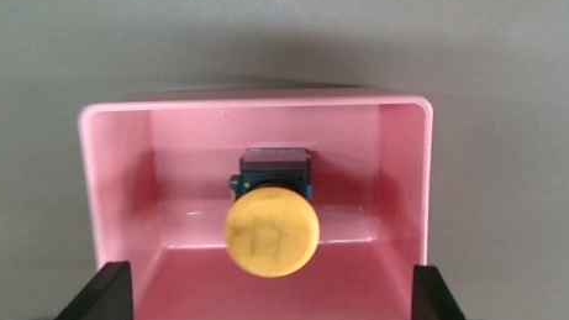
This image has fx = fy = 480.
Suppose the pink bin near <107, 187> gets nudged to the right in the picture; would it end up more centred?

yes

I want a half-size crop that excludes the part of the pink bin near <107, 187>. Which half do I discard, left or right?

left

